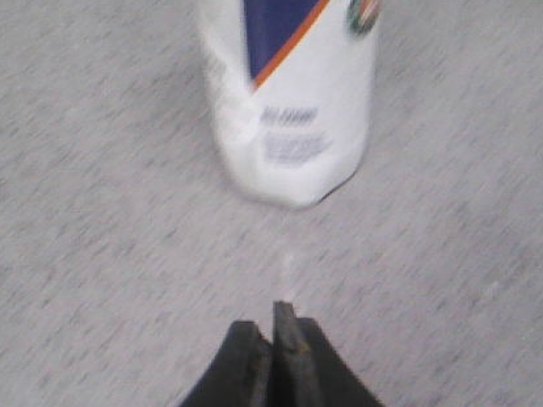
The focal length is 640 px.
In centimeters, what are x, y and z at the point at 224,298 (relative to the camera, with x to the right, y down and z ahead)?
(-2.1, 4.3, 28.8)

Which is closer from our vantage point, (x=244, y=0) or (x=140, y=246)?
(x=244, y=0)

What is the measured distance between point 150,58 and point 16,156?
98 mm

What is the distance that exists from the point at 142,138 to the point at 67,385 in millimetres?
138

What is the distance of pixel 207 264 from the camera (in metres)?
0.299

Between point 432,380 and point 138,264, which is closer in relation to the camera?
point 432,380

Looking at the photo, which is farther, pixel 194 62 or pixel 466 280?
pixel 194 62

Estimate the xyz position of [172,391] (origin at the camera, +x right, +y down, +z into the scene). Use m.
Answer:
(-0.041, 0.077, 0.263)

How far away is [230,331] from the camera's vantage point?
117mm

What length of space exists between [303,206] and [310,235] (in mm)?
16

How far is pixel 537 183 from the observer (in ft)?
1.052

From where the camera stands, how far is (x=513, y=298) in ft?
0.927

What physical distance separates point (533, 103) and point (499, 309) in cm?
13.1

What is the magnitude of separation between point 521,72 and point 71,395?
0.289 meters

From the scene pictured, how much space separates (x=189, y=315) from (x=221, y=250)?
36mm

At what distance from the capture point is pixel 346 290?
11.34 inches

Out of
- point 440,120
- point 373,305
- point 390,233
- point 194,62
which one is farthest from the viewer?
point 194,62

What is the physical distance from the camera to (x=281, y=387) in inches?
4.21

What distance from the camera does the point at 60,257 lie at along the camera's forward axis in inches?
12.00

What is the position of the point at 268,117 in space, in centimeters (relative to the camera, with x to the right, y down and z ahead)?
(-0.1, -3.5, 26.3)

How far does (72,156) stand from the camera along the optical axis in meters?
0.342

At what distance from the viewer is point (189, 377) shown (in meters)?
0.266

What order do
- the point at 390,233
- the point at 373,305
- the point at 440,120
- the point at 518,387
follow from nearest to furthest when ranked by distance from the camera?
the point at 518,387, the point at 373,305, the point at 390,233, the point at 440,120
